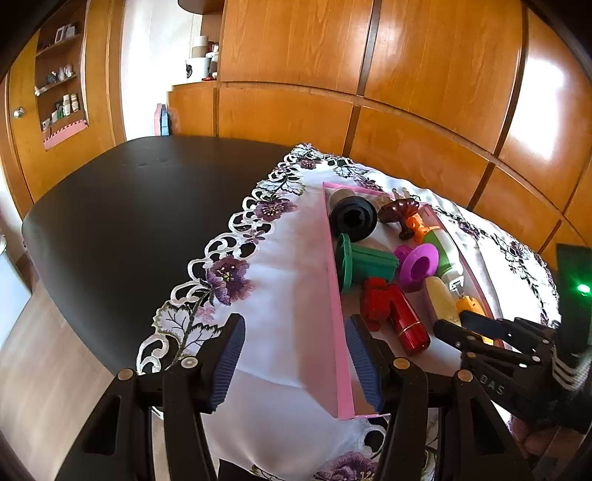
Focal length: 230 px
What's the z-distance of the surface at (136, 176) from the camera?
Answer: approximately 15 in
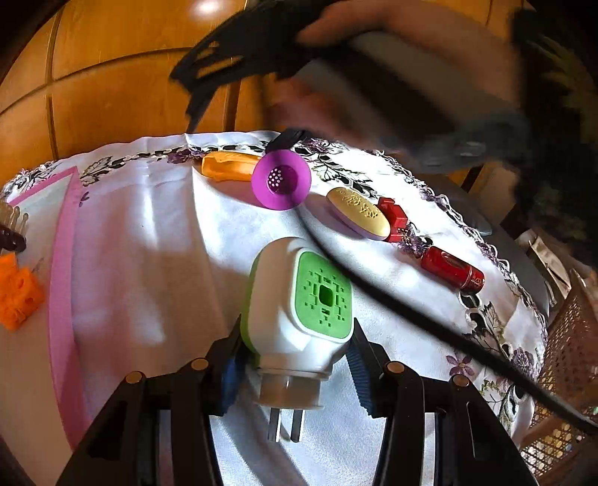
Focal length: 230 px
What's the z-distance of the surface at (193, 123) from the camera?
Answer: approximately 6 in
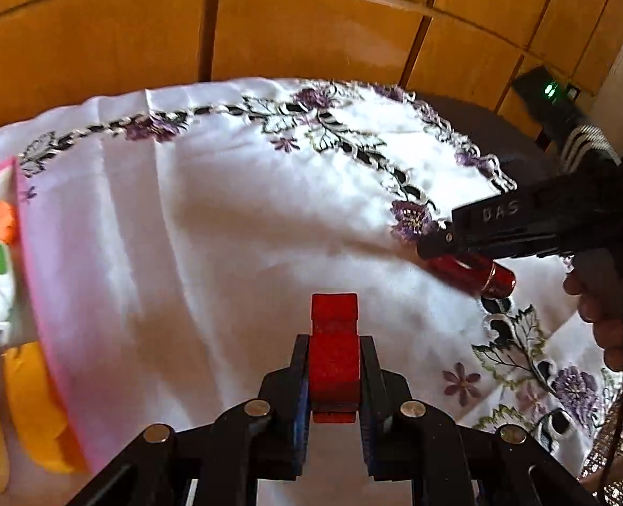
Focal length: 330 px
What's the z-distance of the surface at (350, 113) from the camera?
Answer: approximately 16 in
